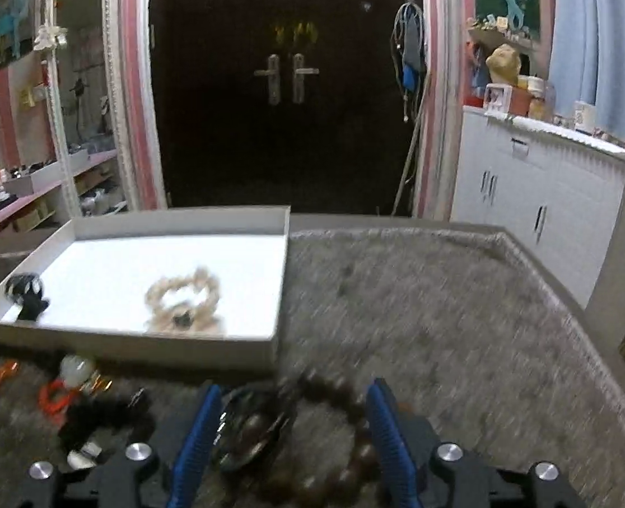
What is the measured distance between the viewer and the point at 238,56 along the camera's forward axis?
157.2cm

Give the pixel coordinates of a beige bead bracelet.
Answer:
(185, 298)

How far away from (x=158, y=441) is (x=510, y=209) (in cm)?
130.9

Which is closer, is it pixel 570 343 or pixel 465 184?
pixel 570 343

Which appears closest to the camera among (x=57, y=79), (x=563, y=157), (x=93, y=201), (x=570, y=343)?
(x=570, y=343)

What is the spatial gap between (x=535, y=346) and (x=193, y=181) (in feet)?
6.263

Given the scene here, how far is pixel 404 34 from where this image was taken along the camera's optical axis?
4.990 feet

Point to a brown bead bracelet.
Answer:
[352, 467]

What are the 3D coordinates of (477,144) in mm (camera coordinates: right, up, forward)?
(716, 489, 1324)

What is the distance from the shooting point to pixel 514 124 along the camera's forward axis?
101.2 cm

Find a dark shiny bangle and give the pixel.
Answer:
[251,431]

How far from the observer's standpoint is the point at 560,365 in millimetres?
240

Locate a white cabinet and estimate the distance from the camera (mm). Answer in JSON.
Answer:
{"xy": [542, 191], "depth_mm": 909}

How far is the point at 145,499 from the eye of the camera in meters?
0.053

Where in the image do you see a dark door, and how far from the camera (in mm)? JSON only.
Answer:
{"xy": [285, 78], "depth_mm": 1638}

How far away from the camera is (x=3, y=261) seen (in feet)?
1.266

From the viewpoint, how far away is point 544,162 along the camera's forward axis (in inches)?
34.95

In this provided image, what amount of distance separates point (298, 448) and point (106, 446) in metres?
0.128

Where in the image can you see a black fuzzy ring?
(101,420)

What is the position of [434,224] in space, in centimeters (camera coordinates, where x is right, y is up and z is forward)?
(19.0, 4.8, 51.3)

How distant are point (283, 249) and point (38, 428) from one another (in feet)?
1.039

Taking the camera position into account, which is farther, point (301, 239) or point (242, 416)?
point (301, 239)

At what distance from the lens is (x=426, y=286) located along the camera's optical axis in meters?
0.348
